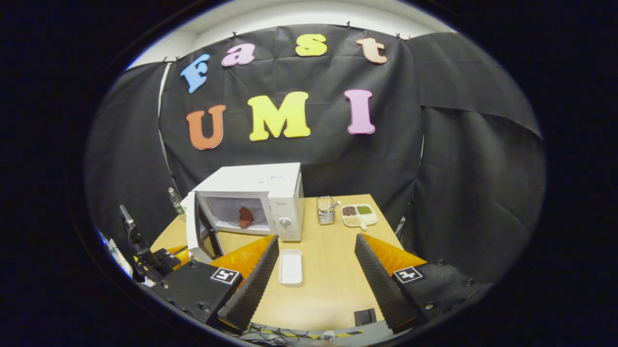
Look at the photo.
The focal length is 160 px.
Which is closest to the camera between the surface at [356, 213] and the surface at [358, 195]?
surface at [356, 213]
distance from camera to the surface at [311, 78]? I need it in cm.
72.5
Say whether the surface at [215, 133] is located less than 57 cm from the camera that shot this. (yes/no)
No.
How far is the surface at [421, 135] from where the picture was taken? I need it in cm.
79.2
Please report the distance between the lens and the surface at [415, 136]. I need it in cm.
80.5
